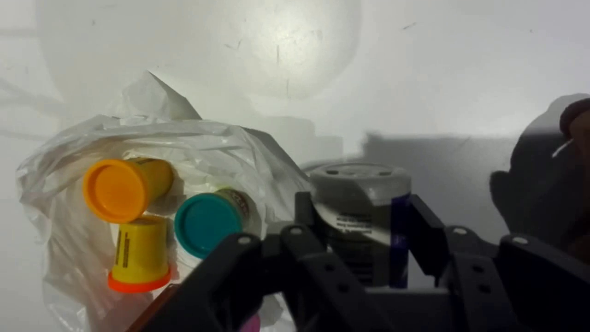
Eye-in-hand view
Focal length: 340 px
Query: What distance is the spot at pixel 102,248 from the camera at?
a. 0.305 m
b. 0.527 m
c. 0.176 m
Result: a. 0.305 m
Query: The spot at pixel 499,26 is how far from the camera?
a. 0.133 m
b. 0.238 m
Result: b. 0.238 m
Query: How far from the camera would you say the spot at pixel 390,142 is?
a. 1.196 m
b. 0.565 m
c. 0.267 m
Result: c. 0.267 m
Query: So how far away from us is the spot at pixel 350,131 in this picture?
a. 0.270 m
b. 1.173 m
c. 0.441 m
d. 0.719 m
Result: a. 0.270 m
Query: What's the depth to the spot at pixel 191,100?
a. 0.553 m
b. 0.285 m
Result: b. 0.285 m
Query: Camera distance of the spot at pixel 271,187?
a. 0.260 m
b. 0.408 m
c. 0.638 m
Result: a. 0.260 m
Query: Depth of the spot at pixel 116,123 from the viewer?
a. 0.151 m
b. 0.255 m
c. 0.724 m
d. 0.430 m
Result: b. 0.255 m
